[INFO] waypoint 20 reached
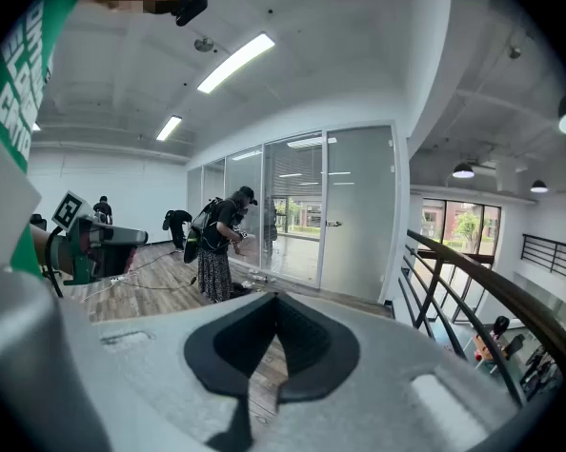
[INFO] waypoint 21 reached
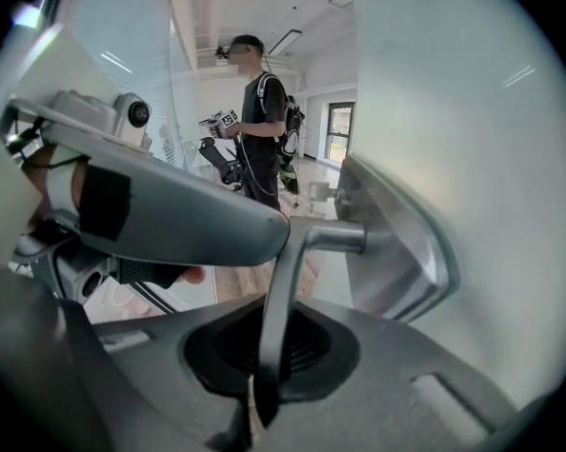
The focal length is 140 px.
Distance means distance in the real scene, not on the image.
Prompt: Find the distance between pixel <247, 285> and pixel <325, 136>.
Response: Roughly 440 centimeters.

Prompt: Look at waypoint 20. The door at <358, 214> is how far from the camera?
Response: Roughly 169 centimeters.

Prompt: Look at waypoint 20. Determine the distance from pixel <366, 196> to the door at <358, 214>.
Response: Roughly 25 centimeters.

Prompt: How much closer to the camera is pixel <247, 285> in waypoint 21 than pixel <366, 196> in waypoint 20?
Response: 47 centimeters.

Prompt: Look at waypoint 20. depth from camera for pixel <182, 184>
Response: Roughly 388 centimeters.

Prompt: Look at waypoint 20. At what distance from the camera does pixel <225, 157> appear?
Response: Roughly 279 centimeters.

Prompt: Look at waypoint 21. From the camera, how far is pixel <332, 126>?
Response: Roughly 352 centimeters.

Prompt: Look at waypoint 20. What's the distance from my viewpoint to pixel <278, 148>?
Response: Roughly 214 centimeters.

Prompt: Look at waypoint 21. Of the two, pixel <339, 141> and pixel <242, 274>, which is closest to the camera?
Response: Pixel <242, 274>.

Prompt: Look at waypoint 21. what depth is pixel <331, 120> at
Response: Roughly 345 centimeters.

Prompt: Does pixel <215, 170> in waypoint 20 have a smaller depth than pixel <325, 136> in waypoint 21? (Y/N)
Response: Y.

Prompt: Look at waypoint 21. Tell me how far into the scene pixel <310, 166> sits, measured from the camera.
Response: Roughly 365 centimeters.

